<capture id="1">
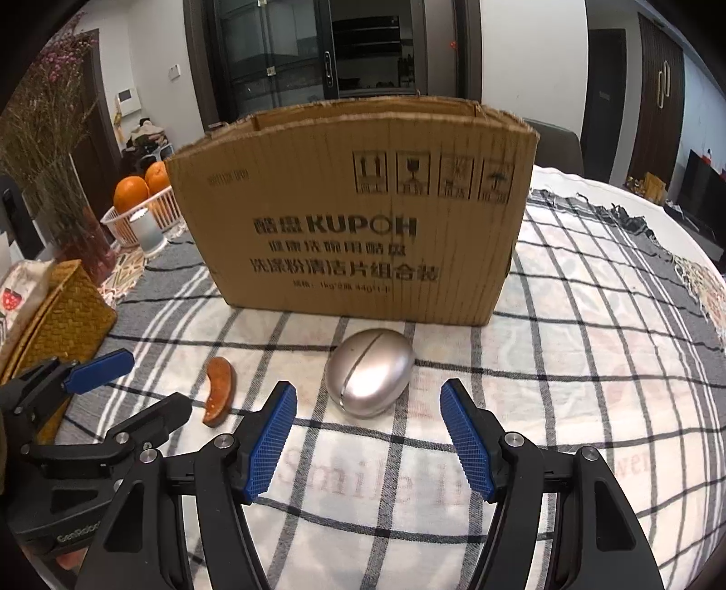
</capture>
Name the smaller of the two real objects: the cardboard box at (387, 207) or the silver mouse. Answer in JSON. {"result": "silver mouse"}
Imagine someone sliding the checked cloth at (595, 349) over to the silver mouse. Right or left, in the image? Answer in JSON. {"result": "left"}
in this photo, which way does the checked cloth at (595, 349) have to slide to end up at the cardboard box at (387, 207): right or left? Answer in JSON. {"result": "left"}
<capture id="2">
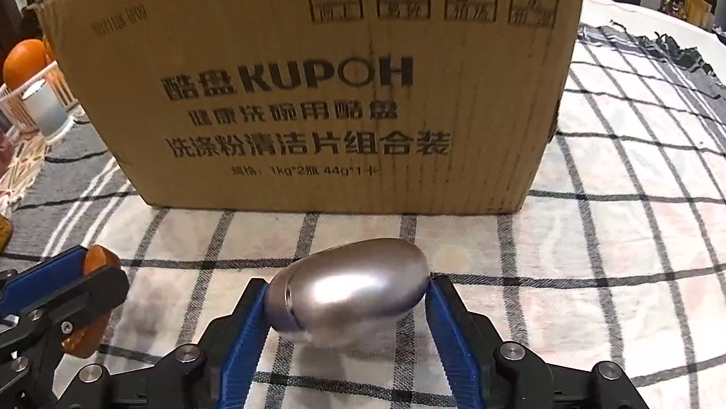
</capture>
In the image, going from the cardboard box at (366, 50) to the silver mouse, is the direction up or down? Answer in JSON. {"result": "down"}
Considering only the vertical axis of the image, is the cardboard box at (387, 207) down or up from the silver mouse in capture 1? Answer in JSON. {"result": "up"}
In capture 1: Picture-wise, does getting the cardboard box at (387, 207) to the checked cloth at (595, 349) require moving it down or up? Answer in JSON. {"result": "down"}
